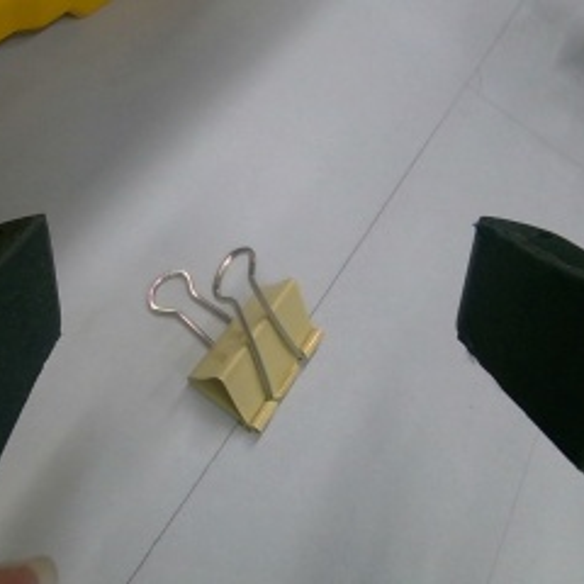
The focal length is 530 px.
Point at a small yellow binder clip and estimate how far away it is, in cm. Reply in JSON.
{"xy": [246, 371], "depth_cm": 15.5}
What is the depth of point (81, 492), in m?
0.145
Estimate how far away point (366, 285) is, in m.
0.198
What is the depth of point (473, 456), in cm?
18.0
